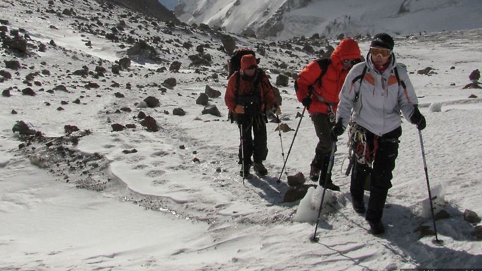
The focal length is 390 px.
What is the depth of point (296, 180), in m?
5.00
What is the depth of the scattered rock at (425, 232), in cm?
339.6
